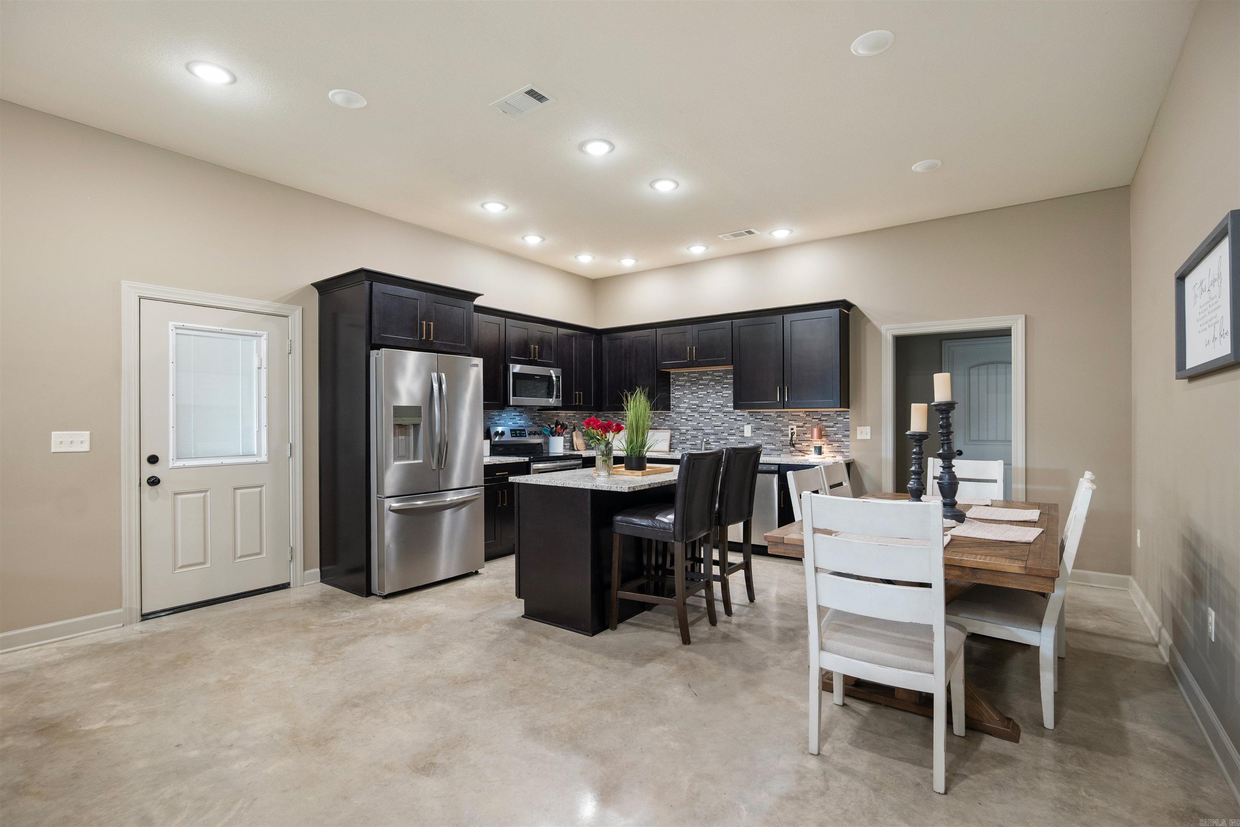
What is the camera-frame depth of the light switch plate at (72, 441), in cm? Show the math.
Opposite edges: (51, 441), (89, 441)
True size across the view ≈ 23.1 cm
Size in the image = 89 - 51 = 38 px
Focal length ≈ 550 px
Depth = focal length * true size / size in the image = 550 * 23.1 / 38 = 334.3 cm
